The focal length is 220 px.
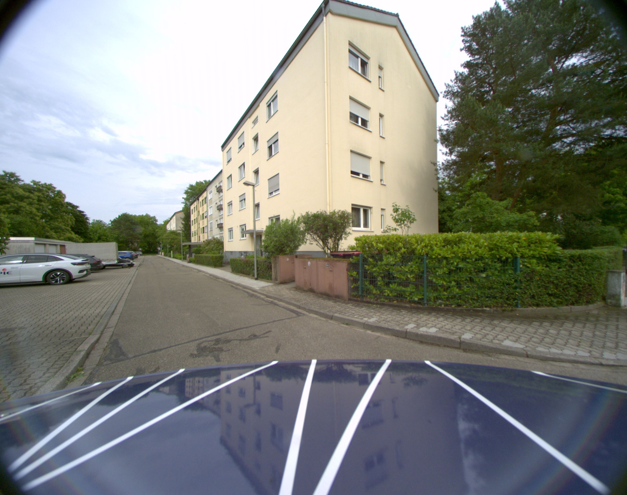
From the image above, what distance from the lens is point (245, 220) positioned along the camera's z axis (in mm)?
19591

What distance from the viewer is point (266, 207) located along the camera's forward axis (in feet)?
52.8

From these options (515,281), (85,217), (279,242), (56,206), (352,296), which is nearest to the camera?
(515,281)

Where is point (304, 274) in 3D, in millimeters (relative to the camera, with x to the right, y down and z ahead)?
(-336, 798, 7209)

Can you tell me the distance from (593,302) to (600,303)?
508 mm

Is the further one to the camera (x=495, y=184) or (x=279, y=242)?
(x=495, y=184)

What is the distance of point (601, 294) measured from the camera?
4625 millimetres

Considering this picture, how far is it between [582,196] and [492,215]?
238 inches

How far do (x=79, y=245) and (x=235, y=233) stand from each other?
12468mm

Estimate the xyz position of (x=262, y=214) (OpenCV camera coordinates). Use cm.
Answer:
(-397, -273, 1669)

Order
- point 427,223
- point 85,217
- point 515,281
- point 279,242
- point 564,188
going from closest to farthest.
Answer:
point 515,281 < point 279,242 < point 564,188 < point 427,223 < point 85,217

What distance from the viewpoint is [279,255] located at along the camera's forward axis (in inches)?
388

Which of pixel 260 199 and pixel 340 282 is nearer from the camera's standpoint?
pixel 340 282

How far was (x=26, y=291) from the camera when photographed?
993 cm

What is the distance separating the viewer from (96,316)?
19.2 feet

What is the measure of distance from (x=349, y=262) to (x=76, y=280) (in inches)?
560

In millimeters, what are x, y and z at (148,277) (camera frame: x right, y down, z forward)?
(-10435, 1745, 13844)

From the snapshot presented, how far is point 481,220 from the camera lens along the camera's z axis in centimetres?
832

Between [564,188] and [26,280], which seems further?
[564,188]

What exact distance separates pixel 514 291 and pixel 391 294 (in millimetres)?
2327

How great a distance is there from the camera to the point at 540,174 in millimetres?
9549

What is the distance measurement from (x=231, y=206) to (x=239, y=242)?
4.64m

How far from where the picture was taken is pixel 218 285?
10.4 meters
